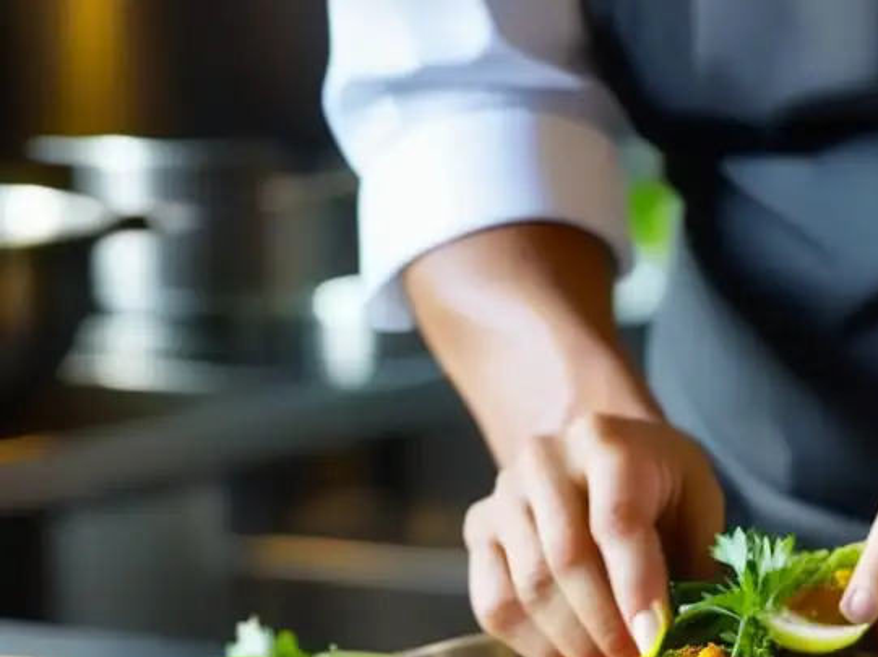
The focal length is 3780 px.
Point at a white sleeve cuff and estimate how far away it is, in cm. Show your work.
Location: (481, 192)
Opposite edges: (361, 224), (617, 151)
Size in pixels = √((617 - 361)² + (224 - 151)²) = 266 px
Real size ≈ 11.2 cm
Depth = focal length · real size / size in pixels = 3780 · 11.2 / 266 = 159.2 cm
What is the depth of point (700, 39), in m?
1.585
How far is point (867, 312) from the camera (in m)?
1.588
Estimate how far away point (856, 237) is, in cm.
158.0
